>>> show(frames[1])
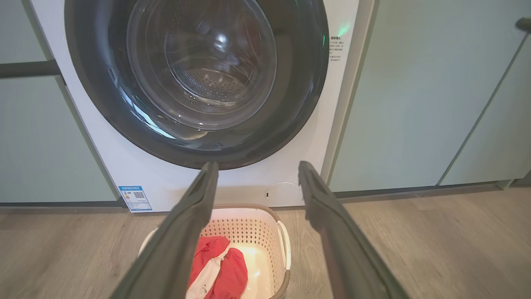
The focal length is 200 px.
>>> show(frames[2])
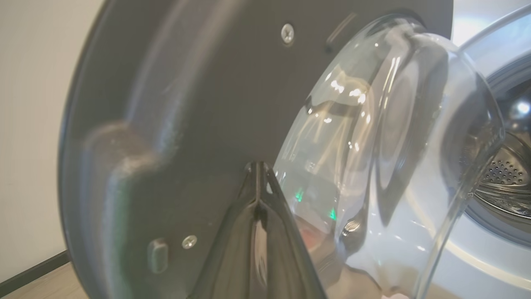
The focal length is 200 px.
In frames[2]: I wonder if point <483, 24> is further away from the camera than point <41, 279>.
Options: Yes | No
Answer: No
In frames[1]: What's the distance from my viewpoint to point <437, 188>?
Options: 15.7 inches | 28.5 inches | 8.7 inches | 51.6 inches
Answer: 28.5 inches
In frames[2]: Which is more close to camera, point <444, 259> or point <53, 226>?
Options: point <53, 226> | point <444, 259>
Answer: point <444, 259>
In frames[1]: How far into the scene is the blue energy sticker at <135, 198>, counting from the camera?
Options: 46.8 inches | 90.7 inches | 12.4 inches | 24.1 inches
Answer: 24.1 inches
